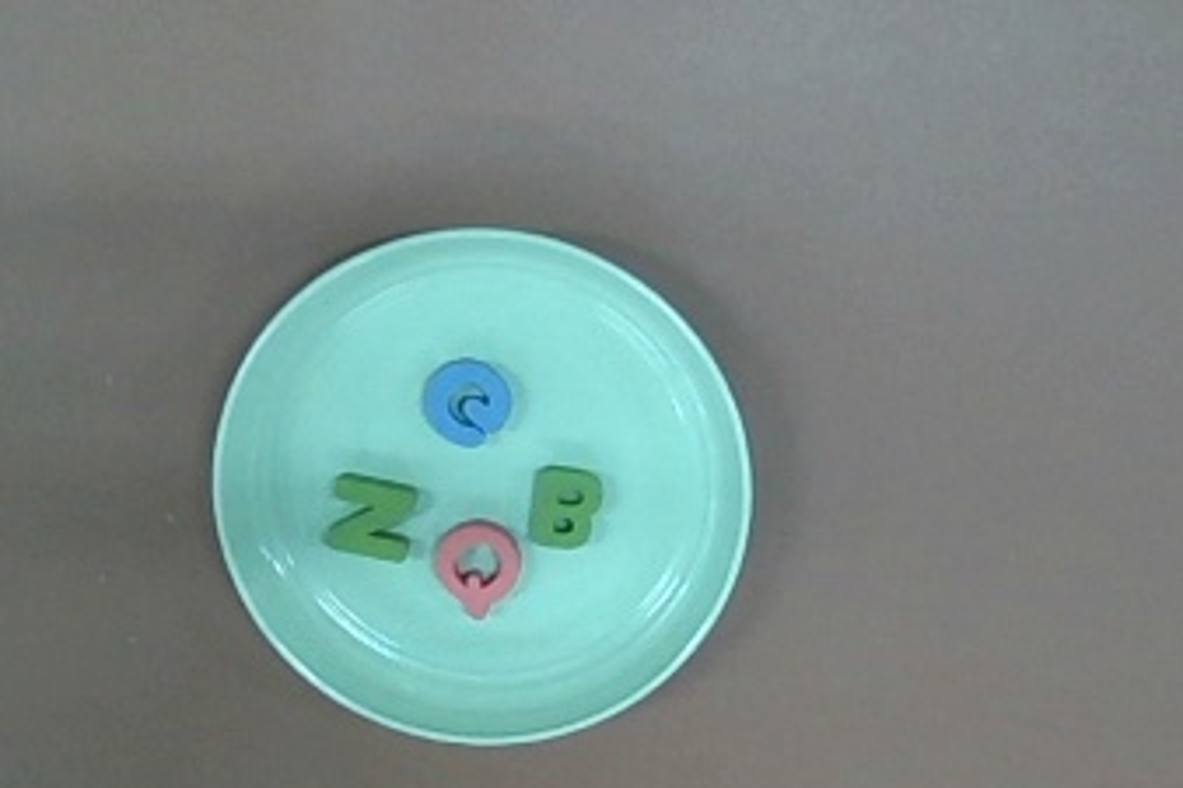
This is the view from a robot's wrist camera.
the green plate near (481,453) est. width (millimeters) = 197
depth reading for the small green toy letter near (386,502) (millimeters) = 515
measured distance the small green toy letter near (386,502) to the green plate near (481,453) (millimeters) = 40
